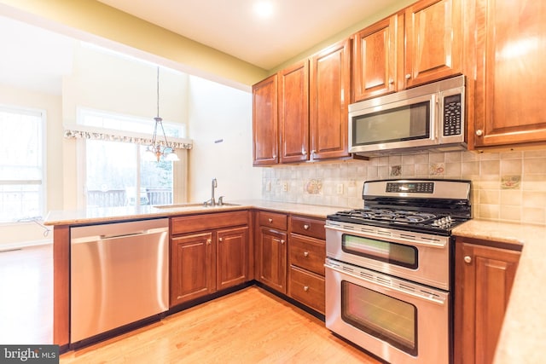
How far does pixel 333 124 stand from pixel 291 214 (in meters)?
0.91

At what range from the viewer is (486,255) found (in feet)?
4.08

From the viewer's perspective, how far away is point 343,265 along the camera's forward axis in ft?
5.97

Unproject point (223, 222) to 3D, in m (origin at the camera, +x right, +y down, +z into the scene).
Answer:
(-0.49, 0.40, 2.50)

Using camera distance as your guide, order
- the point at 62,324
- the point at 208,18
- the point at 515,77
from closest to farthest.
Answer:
the point at 515,77 → the point at 62,324 → the point at 208,18

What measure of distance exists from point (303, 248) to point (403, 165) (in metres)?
1.10

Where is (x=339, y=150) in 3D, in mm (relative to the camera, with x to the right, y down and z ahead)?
(588, -281, 2211)

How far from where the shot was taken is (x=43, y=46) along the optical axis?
135 inches

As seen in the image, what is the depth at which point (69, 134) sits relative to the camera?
4.30 meters

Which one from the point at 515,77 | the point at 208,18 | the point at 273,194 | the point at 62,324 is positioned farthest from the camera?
the point at 273,194

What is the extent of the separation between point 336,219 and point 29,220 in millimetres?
5590

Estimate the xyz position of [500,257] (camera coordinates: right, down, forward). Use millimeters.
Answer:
(1105, 369, 1208)

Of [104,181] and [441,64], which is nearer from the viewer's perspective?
[441,64]

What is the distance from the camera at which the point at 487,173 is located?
1.69 metres

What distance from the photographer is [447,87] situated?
61.6 inches

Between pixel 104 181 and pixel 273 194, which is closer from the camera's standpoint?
pixel 273 194

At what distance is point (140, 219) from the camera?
6.53 ft

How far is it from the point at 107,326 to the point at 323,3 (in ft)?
10.1

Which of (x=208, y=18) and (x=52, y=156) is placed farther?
(x=52, y=156)

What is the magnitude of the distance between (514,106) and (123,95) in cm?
587

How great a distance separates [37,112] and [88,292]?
15.4 feet

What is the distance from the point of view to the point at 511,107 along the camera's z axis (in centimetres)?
139

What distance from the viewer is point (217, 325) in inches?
81.2
